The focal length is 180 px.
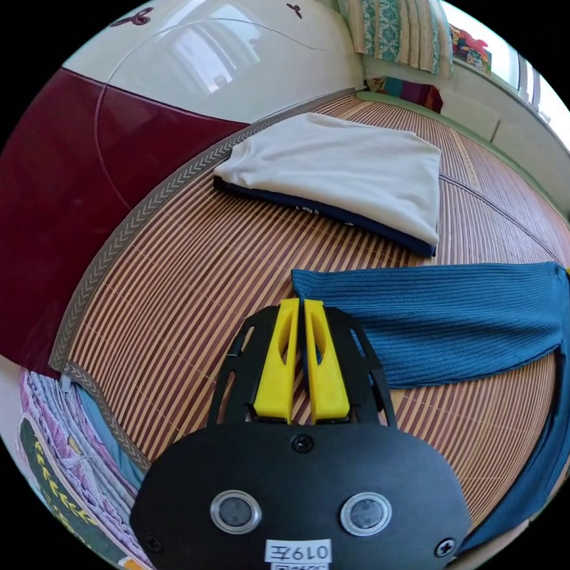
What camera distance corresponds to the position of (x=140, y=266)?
0.255 m

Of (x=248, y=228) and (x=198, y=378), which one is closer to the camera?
(x=198, y=378)

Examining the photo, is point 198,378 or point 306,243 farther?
point 306,243

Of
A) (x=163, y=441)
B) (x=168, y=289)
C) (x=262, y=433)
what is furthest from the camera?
(x=168, y=289)

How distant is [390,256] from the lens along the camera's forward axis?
0.216 meters

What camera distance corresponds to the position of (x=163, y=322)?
20.8 centimetres

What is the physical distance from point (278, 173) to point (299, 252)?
0.128 metres

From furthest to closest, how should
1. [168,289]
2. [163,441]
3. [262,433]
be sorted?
[168,289]
[163,441]
[262,433]

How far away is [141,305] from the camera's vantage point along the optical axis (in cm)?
22.5

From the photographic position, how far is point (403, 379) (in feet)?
0.482

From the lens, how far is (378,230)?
21.5 cm

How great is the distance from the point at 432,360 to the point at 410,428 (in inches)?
3.00

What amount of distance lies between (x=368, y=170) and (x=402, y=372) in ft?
0.919

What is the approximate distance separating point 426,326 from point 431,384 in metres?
0.065

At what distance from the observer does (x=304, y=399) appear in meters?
0.154

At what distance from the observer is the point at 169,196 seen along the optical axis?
264 millimetres

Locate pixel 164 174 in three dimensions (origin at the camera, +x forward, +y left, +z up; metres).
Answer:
(0.241, 0.202, 0.187)

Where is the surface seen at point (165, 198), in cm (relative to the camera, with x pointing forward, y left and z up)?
(26.0, 20.3, 14.9)

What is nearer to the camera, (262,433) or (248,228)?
(262,433)

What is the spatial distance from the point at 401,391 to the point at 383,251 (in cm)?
17.2

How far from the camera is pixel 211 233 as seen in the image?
26.8 cm

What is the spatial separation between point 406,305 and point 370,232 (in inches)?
4.48

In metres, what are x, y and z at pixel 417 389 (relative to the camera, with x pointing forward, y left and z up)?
(0.141, -0.138, -0.108)
